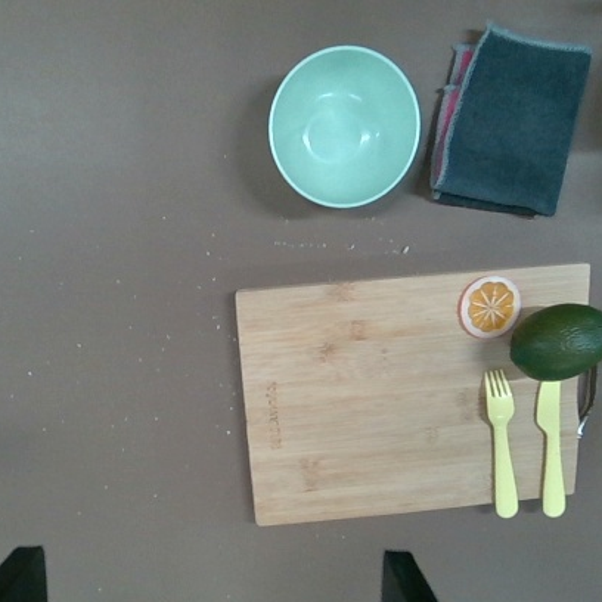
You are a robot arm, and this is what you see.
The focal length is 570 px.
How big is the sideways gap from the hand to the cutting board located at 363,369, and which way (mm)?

right: 114 millimeters

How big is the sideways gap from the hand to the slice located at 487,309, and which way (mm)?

right: 226 millimeters

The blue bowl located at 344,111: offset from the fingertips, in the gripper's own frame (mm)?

right: 87 millimeters, then up: 228 millimeters, then forward: 343 millimeters

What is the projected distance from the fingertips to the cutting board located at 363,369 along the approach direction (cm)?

approx. 37.5 centimeters

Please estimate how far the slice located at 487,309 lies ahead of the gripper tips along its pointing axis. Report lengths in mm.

approx. 368 millimeters

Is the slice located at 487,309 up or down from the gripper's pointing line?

up

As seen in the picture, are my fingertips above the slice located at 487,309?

no

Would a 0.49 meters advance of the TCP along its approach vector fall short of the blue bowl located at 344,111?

no

